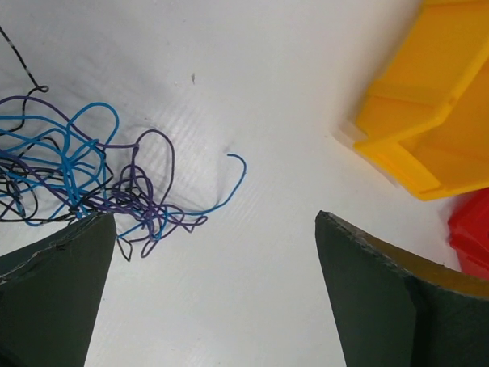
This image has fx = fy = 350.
Q: How much further along its pointing direction must the tool tip go to reach the level of the glossy yellow plastic bin at pixel x=487, y=95?
A: Roughly 191 millimetres
Q: How far left/right must the TCP travel to sit in line with the glossy yellow plastic bin at pixel x=487, y=95?
A: Right by 259 millimetres
